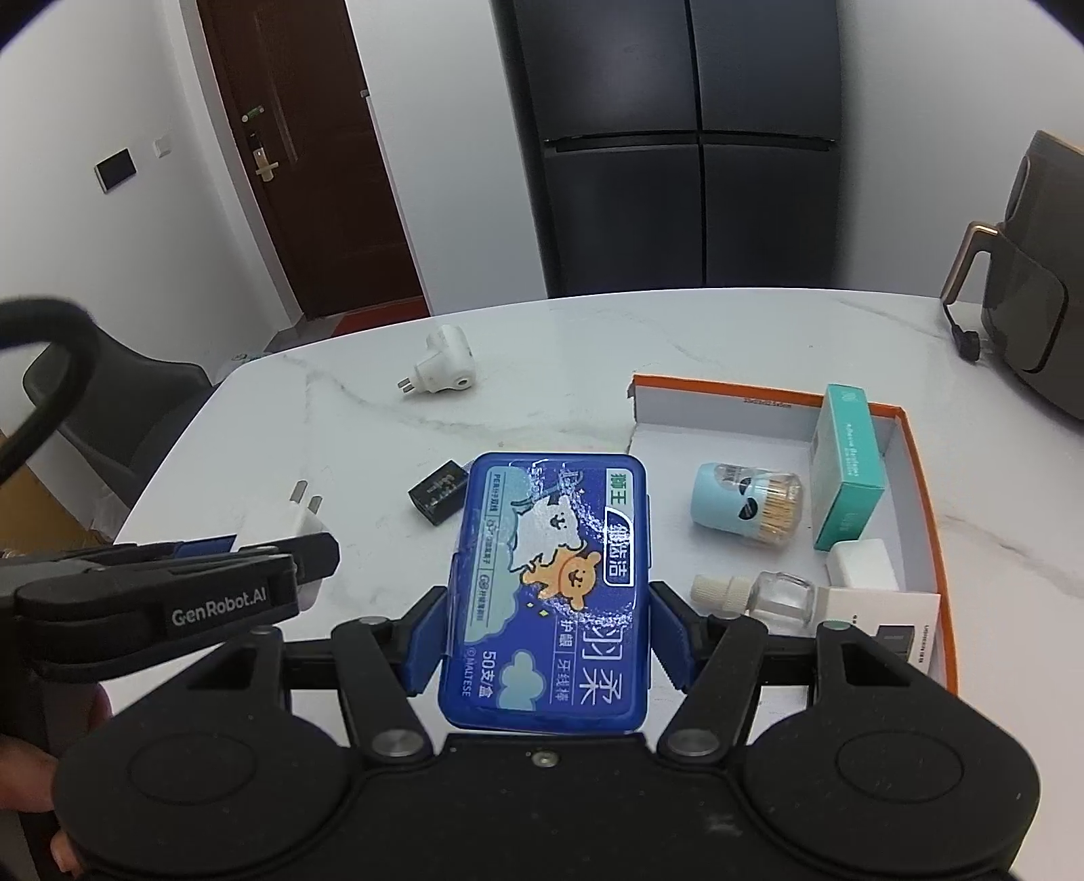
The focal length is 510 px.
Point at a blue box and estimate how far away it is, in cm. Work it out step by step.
Position in the image: (547, 628)
Edge pixels: (449, 592), (646, 594)
Size in pixels = sqrt((646 - 449)^2 + (594 - 592)^2) = 197 px
True size ≈ 5.2 cm
Depth = focal length * true size / size in pixels = 510 * 5.2 / 197 = 13.5 cm
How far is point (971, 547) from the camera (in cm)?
28.5
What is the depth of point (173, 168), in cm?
140.0
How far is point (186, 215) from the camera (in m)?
1.54
